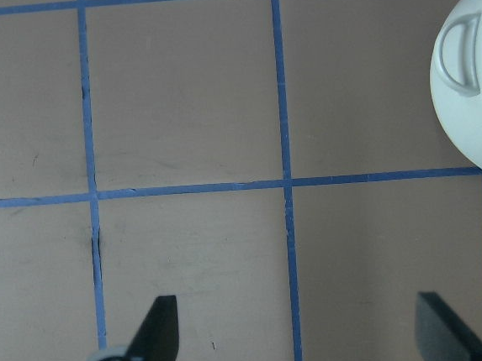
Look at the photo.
From the wrist cam's point of view, where is the pot @ 480,65 relative to the gripper's aim, horizontally and vertically?
A) left: 7.0 in / up: 4.9 in B) right: 7.0 in / down: 4.9 in C) left: 7.0 in / down: 4.9 in D) right: 7.0 in / up: 4.9 in
=> D
how much further forward from fingertips to the pot @ 480,65
A) 1.6 in B) 3.5 in C) 16.6 in D) 7.6 in
=> D
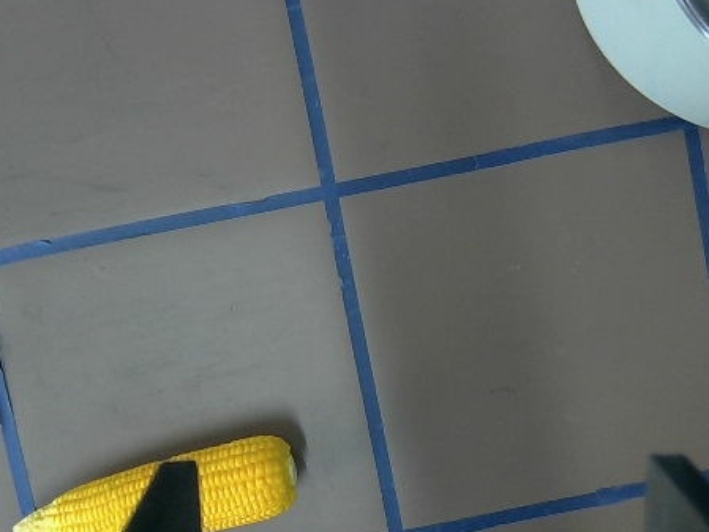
how much further forward from fingertips to the corn @ 248,474
A) 10.6 in B) 23.1 in
=> A
